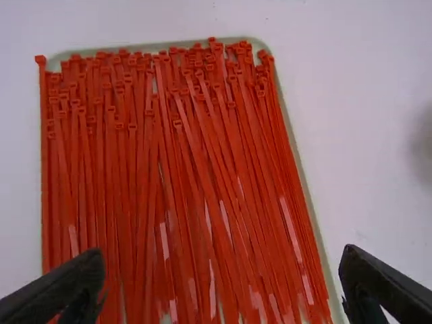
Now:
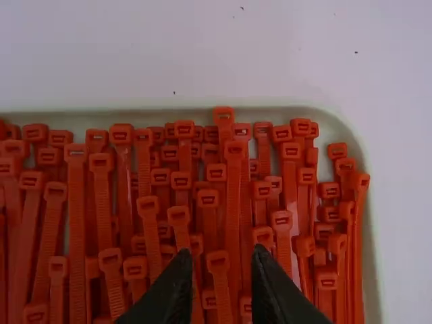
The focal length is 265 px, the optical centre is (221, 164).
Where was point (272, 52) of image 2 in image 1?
[229, 21]
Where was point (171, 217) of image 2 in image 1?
[196, 75]
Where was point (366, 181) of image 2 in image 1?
[272, 59]
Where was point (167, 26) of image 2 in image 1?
[183, 16]
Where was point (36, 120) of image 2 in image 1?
[137, 50]
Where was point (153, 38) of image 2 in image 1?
[178, 20]
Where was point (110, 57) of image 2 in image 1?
[162, 28]
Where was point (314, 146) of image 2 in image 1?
[251, 53]
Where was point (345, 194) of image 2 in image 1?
[266, 66]
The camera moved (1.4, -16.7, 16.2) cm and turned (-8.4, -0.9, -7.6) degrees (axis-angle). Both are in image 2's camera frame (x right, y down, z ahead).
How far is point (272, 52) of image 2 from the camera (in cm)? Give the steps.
In image 1: (229, 21)
Lens distortion: small
Without the rotation = (229, 21) rotated by (8.4, 0.9, 7.6) degrees = (258, -31)
Parallax in y = -31 - 52 = -83 px
Pixels from centre = -31 - 164 = -195 px
Depth = (focal length * move down - pixels from centre * move ahead) / parallax = (265 * (-16.7) - (-195) * 16.2) / (-83) = (-4425.5 - (-3159)) / (-83) = -1266.5 / (-83) = 15.3 cm
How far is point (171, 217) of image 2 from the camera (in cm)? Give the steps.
In image 1: (196, 75)
Lens distortion: small
Without the rotation = (196, 75) rotated by (8.4, 0.9, 7.6) degrees = (214, 27)
Parallax in y = 27 - 217 = -190 px
Pixels from centre = 27 - 164 = -137 px
Depth = (focal length * move down - pixels from centre * move ahead) / parallax = (265 * (-16.7) - (-137) * 16.2) / (-190) = (-4425.5 - (-2219.4)) / (-190) = -2206.1 / (-190) = 11.6 cm
